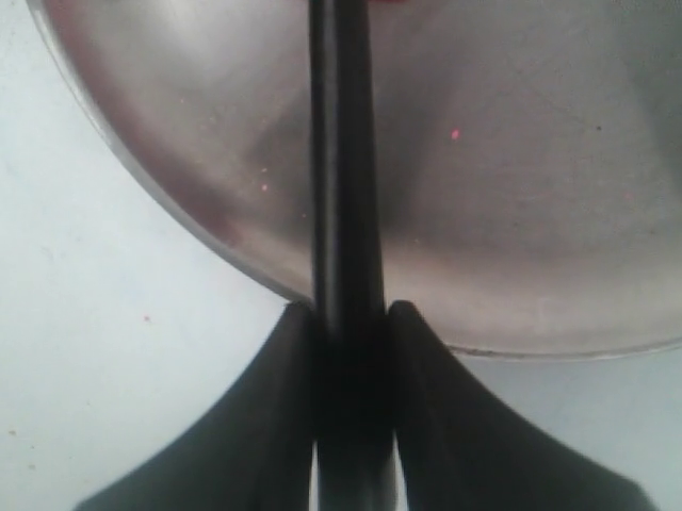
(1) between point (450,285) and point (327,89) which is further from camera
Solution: Point (450,285)
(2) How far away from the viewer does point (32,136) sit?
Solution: 15.2 cm
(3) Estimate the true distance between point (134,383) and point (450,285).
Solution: 10.0 cm
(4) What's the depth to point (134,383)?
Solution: 16.3 cm
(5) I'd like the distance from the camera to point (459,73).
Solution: 13.7 cm
